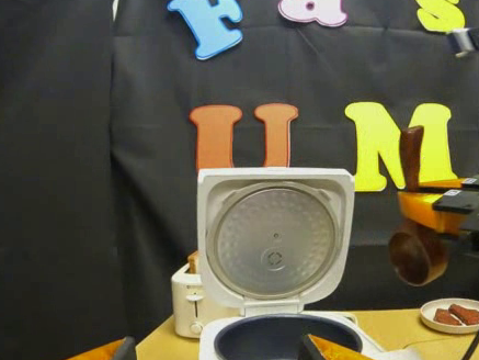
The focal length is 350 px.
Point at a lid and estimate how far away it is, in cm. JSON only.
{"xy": [273, 209], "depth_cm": 47.3}
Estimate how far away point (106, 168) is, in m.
0.999
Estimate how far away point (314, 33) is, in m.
0.976
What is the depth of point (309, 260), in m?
0.493
